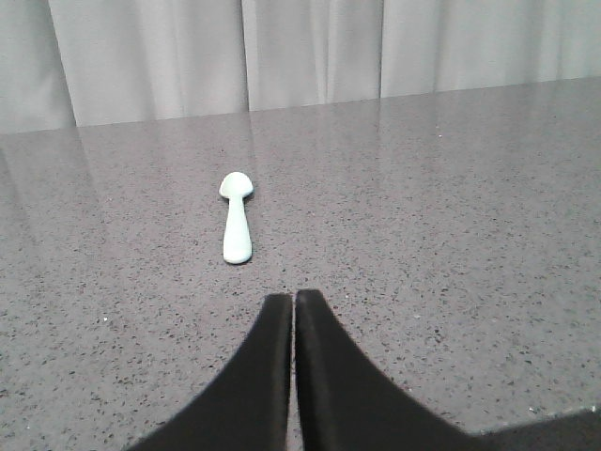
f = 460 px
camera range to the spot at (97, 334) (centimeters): 28.2
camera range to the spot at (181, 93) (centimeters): 74.6
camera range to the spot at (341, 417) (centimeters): 6.6
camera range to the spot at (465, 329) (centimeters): 26.6
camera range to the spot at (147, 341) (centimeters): 27.3
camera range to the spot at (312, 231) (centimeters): 38.0
